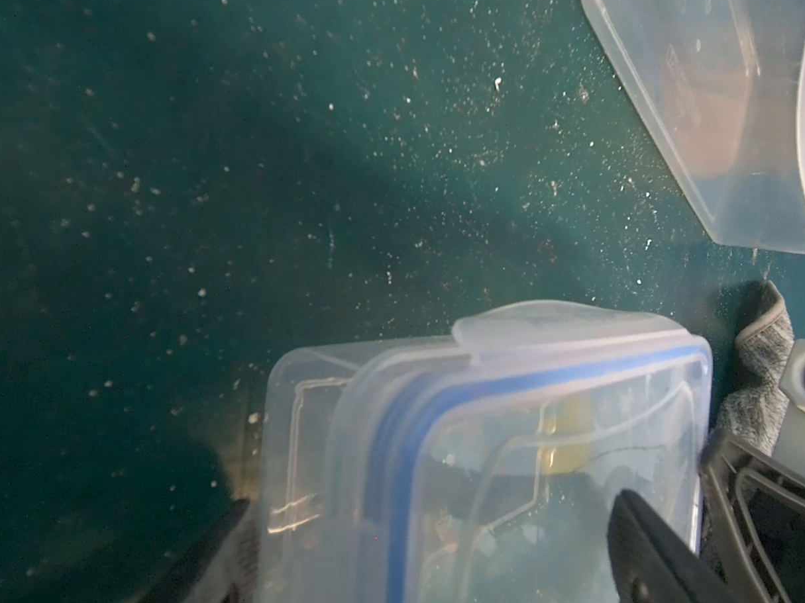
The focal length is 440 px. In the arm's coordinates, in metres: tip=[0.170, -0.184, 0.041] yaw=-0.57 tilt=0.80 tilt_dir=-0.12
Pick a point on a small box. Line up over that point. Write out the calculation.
Small box: pixel (287, 412)
Going straight down, the gripper lands at: (351, 441)
Offset right in the image ≈ -0.016 m
Offset up in the image ≈ 0.014 m
Image right, in the arm's axes = (cos(yaw), sin(yaw)) = (cos(-0.57), sin(-0.57)) = (0.842, -0.540)
Image up, in the arm's axes = (-sin(yaw), cos(yaw)) = (0.540, 0.842)
Move = offset right × image right + offset up × image up = -0.016 × (0.842, -0.540) + 0.014 × (0.540, 0.842) = (-0.006, 0.020) m
New position = tip + move = (0.170, -0.184) + (-0.006, 0.020) = (0.164, -0.164) m
Length of the move = √((-0.006)² + 0.020²) = 0.021 m
Lined up before moving (within 0.02 m)? 0.021 ≥ 0.02, so no
